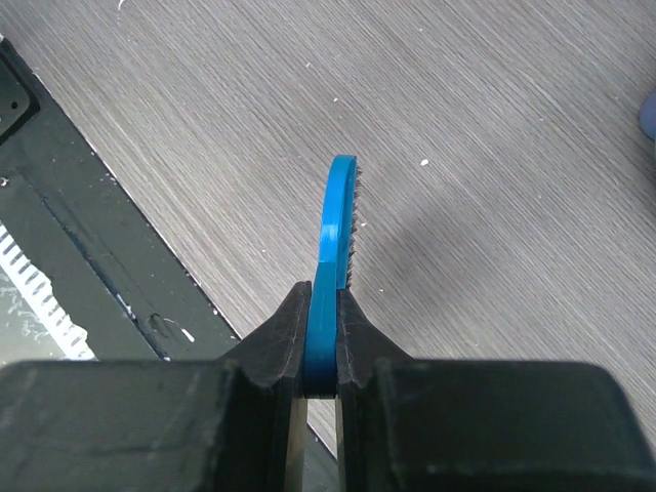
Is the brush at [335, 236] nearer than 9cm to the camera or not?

no

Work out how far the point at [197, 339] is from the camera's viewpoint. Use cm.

about 31.2cm

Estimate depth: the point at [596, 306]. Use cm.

about 26.8cm

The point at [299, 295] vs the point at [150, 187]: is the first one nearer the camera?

yes

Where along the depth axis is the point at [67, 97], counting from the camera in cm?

about 33.2cm

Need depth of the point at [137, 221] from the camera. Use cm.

about 32.1cm

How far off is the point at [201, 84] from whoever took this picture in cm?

about 31.3cm

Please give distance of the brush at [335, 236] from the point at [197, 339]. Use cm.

about 20.6cm

